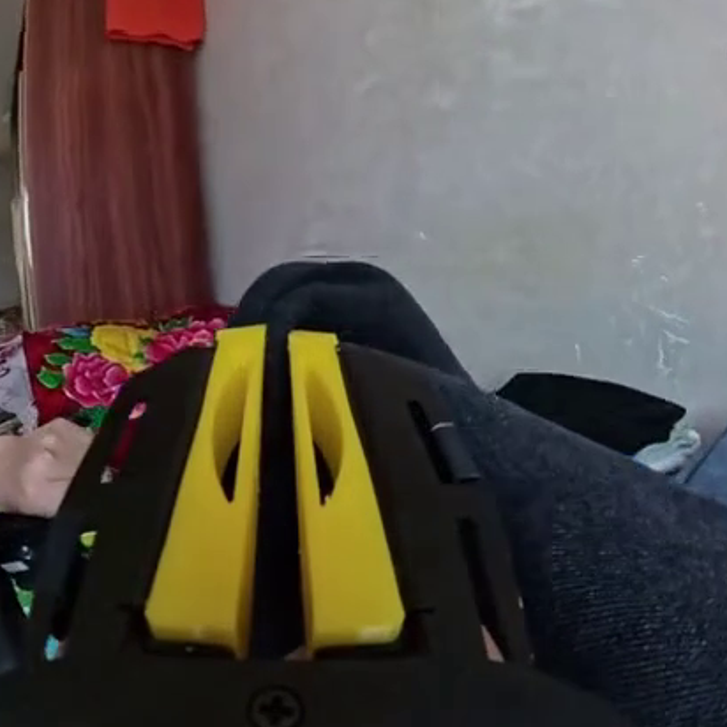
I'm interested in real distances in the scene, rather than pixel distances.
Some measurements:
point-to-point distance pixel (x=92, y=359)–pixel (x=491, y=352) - 1.14 meters
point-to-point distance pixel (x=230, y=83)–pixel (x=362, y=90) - 0.85 meters
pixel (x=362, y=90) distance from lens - 1.43 meters
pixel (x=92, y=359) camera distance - 1.30 meters
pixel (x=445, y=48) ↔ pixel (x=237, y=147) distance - 1.11 meters
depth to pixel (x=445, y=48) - 1.19 meters
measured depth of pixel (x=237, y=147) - 1.97 meters
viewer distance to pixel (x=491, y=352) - 1.32 meters
